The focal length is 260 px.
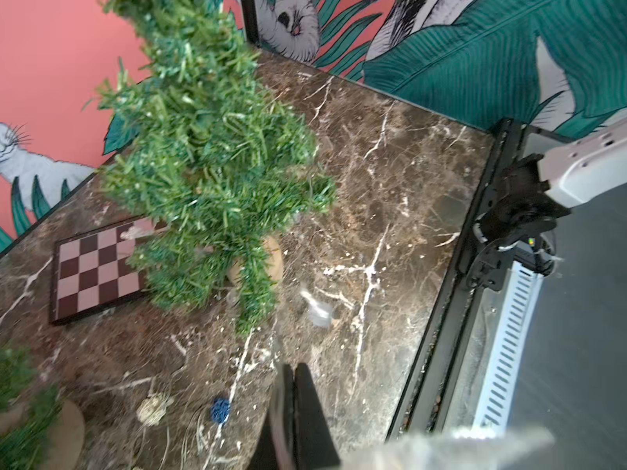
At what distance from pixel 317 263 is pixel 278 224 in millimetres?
225

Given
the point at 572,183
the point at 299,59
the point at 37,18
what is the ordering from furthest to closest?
the point at 299,59 → the point at 37,18 → the point at 572,183

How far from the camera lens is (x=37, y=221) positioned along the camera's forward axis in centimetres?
49.7

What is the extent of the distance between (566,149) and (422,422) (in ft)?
1.27

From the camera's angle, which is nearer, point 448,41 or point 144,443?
point 144,443

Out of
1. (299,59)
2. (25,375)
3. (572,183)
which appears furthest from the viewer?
(299,59)

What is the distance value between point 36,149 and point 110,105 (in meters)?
0.52

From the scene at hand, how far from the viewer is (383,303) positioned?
0.45 meters

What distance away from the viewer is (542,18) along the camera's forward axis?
0.49m

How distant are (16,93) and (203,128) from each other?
0.52 m

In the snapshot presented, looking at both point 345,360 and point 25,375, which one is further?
point 345,360

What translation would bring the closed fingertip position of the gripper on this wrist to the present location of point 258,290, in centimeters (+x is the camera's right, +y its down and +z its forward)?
(-4.5, 0.0, 14.7)

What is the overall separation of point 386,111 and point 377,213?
0.28 m

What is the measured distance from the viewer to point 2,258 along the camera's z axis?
0.45 m

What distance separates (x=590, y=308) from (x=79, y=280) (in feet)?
2.72

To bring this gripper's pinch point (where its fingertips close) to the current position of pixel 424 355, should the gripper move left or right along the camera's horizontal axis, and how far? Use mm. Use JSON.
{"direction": "right", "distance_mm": 175}

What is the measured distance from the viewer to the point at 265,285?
0.25 meters

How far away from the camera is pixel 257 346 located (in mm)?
411

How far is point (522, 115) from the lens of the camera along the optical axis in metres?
0.62

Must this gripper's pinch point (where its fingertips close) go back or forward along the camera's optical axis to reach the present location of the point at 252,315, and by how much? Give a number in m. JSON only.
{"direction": "forward", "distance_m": 0.155}

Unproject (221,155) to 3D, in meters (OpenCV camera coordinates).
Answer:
(-0.068, -0.055, 0.190)

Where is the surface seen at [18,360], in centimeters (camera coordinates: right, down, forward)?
(-30.0, 12.0, 24.8)

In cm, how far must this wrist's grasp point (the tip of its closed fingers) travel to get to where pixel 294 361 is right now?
33.6

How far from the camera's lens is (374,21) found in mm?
620

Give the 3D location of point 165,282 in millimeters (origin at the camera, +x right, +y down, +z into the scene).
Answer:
(-138, 41, 235)

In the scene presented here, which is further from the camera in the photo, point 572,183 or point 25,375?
point 572,183

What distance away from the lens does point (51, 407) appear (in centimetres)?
31.2
